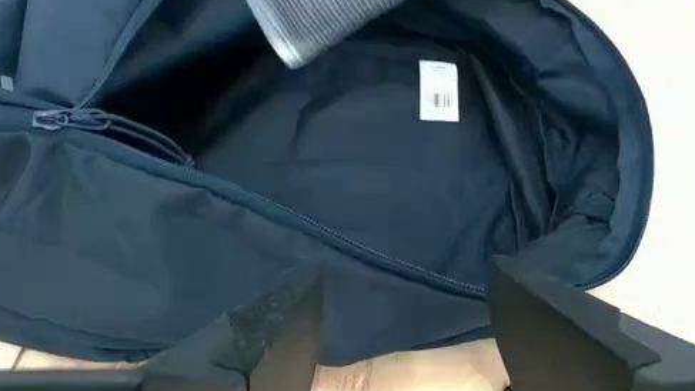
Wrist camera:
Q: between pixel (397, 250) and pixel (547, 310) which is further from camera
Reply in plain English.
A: Pixel (397, 250), it's more distant.
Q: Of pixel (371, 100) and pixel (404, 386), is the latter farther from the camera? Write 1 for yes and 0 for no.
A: 0
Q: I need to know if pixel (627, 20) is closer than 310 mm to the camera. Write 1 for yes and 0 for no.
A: 0
